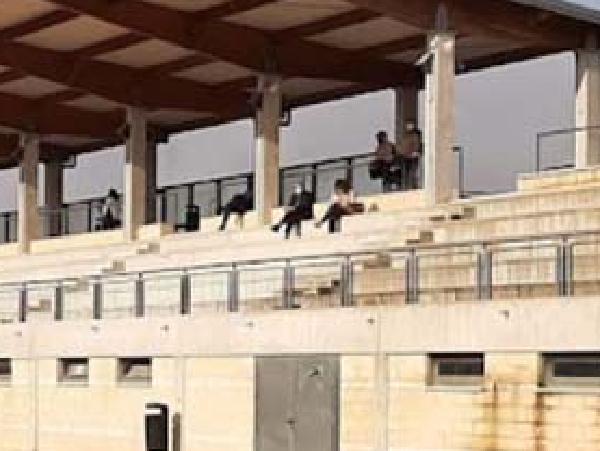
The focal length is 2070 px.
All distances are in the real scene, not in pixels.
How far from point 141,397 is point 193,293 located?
2159 mm

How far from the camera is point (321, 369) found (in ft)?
94.4

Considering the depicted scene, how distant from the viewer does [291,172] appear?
46.7m

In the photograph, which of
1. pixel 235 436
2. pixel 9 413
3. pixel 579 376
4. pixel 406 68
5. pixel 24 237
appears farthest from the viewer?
pixel 24 237

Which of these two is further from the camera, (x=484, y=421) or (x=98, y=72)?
(x=98, y=72)

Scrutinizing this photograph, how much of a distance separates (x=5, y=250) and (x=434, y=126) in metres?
20.7

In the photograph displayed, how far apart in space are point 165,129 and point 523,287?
3476 cm

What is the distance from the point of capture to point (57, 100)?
54.9 meters

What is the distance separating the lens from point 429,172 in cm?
3983

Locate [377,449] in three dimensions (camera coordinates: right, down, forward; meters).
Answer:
(1.02, 2.97, 27.59)

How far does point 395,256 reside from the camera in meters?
28.6

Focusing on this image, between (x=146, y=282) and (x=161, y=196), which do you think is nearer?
(x=146, y=282)

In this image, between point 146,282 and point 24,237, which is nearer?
point 146,282

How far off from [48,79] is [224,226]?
5.55 m

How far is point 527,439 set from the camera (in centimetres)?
2494

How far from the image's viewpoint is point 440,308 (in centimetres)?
2634

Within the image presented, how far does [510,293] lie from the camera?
84.7 ft

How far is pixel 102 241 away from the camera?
172 ft

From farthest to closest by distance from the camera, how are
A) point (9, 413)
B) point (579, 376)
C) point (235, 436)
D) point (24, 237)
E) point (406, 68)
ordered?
point (24, 237) > point (406, 68) > point (9, 413) > point (235, 436) > point (579, 376)

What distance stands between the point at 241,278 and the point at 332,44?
14708 mm

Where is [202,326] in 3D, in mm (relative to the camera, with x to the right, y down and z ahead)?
(-1498, 1550, 31803)

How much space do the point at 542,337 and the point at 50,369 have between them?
46.2 ft

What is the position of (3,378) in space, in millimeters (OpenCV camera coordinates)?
(-5590, 2887, 38687)
